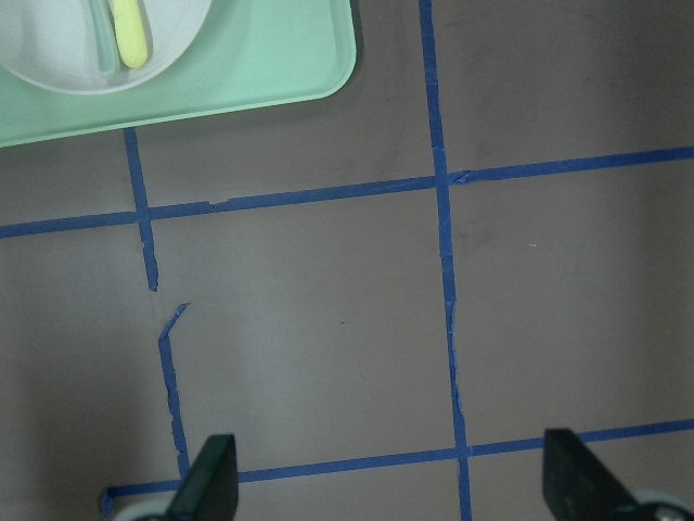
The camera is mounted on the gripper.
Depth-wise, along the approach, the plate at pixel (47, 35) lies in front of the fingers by two hundred forty-four millimetres.
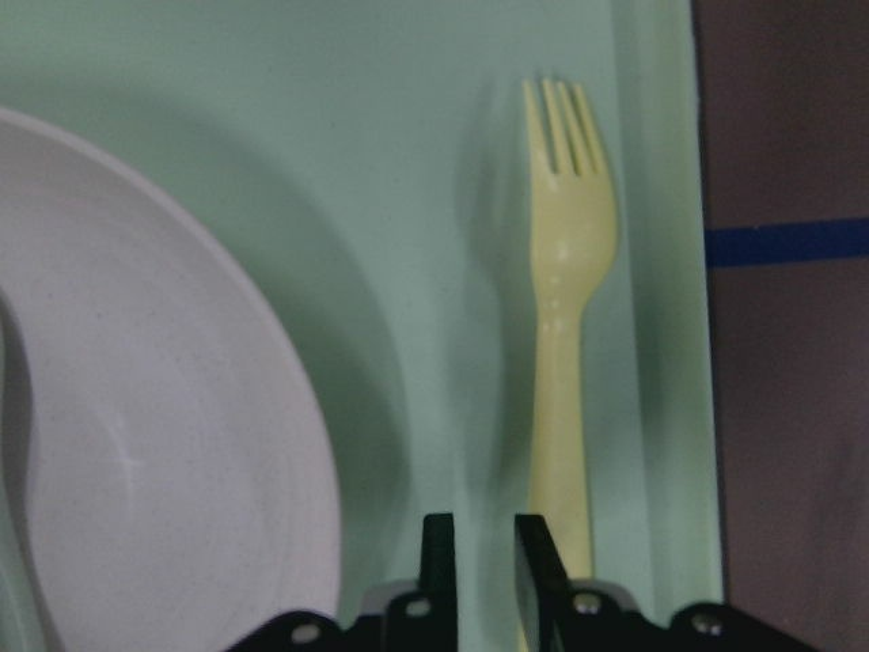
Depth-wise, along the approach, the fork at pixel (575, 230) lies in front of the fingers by six millimetres.
